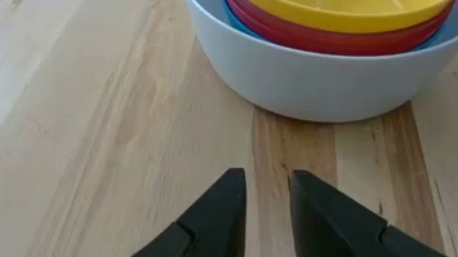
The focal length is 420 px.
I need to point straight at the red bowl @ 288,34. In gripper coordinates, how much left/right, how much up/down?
right 13 mm, then up 30 mm

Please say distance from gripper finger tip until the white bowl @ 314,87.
roughly 91 mm

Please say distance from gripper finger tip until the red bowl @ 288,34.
roughly 92 mm

